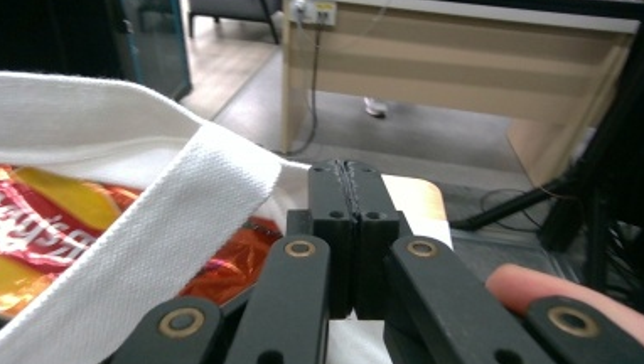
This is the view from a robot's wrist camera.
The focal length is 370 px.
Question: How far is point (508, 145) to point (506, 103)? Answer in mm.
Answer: Best guess: 602 millimeters.

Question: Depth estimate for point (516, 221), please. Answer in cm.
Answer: About 147.2 centimeters from the camera.

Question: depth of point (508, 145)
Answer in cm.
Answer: Approximately 198.0 centimeters.

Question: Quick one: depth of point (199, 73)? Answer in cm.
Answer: It's about 252.4 centimeters away.

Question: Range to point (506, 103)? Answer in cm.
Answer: Depth: 145.6 centimeters.

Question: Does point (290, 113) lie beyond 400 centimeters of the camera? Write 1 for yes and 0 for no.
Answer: 0

